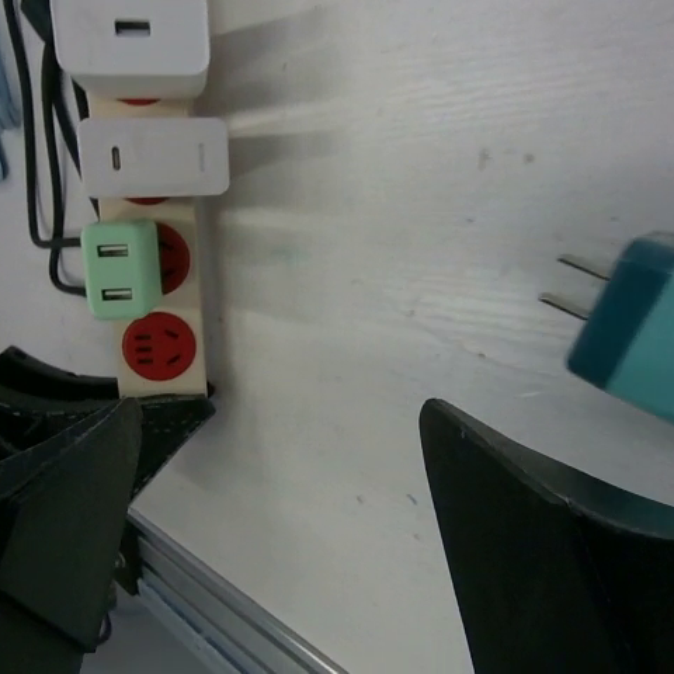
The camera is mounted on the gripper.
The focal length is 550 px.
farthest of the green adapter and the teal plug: The green adapter.
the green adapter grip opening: 3.1 centimeters.
